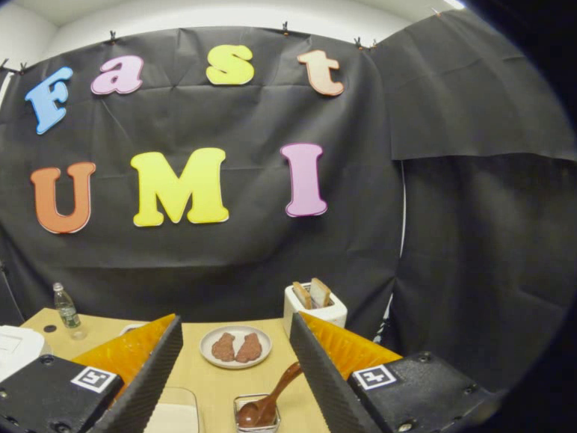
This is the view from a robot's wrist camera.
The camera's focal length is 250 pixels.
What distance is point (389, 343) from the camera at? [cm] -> About 100.7 centimeters
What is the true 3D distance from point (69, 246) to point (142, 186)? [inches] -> About 16.2 inches
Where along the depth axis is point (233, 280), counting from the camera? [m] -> About 0.861 meters
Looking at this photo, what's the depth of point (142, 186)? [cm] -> About 75.1 centimeters
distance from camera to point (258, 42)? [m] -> About 0.891 meters
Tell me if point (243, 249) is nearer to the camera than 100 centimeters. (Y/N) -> Y
